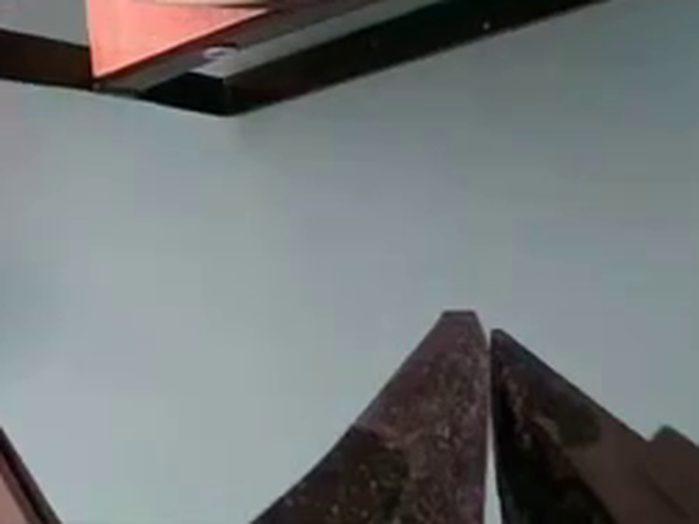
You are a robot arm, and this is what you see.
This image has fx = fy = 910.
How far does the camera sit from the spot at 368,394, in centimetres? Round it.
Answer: About 22 centimetres
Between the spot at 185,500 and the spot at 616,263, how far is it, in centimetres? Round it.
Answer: About 14 centimetres
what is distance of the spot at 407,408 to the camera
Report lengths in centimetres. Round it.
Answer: About 8 centimetres
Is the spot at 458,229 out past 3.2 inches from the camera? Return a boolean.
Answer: True
